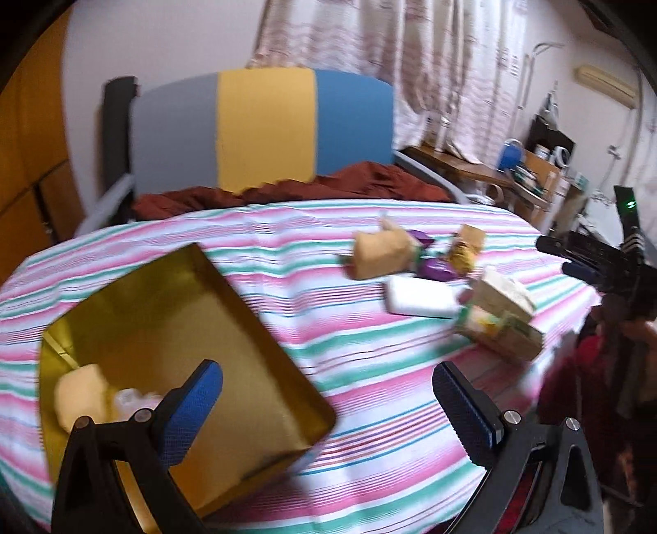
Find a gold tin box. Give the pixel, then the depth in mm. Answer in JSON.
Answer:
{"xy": [173, 329], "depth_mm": 254}

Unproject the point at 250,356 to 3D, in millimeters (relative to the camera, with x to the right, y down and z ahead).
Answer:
(-78, 71, 245)

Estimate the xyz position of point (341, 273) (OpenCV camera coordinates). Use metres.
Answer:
(0.021, -0.019, 0.349)

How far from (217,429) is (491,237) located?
2.146 feet

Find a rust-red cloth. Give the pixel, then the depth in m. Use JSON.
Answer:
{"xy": [296, 191], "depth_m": 0.501}

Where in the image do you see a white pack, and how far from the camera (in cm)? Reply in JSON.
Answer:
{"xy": [419, 302], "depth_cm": 30.2}

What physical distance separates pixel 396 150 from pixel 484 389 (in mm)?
1136

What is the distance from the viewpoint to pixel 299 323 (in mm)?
288

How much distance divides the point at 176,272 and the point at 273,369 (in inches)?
7.32

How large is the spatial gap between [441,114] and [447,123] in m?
0.06

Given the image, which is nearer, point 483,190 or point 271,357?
point 271,357

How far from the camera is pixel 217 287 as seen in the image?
0.29 meters

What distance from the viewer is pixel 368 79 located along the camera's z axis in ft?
2.64

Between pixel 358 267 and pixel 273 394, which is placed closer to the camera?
pixel 273 394

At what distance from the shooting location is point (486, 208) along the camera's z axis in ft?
2.17

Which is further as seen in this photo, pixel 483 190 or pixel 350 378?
pixel 483 190

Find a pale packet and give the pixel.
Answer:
[80,397]

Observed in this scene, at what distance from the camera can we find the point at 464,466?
16.8 cm

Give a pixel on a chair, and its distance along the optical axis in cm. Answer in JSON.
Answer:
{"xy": [263, 127], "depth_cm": 78.6}

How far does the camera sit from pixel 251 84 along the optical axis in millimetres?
687

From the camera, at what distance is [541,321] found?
0.32 meters

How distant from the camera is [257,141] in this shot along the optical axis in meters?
0.81
